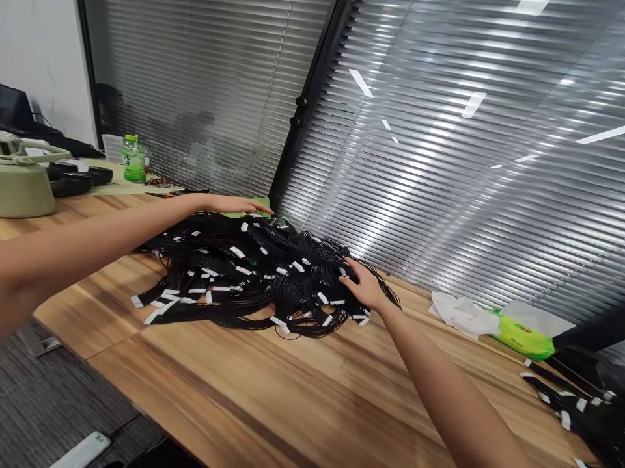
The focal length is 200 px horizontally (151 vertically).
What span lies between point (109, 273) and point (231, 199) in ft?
0.957

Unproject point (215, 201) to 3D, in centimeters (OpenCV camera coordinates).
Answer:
(-16.2, -7.5, 36.0)

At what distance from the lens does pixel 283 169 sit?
2.320ft

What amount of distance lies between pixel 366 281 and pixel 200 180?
0.923 metres

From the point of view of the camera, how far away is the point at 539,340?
18.97 inches

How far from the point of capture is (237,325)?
0.367m

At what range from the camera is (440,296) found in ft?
1.807

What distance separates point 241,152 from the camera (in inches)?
32.13

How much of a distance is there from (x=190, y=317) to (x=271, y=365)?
16.9 cm

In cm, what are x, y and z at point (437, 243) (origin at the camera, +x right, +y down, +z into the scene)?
(160.9, 15.8, 250.8)

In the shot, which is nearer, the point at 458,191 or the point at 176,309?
the point at 176,309

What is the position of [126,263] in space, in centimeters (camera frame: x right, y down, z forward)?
(-37.1, 7.7, 44.1)

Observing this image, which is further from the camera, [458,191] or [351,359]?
[458,191]

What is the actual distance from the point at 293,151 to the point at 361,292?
604 mm

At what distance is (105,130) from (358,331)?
2.009 metres

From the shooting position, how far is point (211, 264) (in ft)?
1.364

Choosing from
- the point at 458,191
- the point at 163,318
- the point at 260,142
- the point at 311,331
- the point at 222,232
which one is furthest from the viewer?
the point at 458,191

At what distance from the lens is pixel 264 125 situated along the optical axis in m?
0.704

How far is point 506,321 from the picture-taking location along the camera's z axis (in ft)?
1.681

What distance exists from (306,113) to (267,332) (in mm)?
750

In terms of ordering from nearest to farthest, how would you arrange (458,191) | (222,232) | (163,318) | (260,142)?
(163,318), (222,232), (260,142), (458,191)

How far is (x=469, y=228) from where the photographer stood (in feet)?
9.834

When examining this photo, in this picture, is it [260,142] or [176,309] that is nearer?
[176,309]
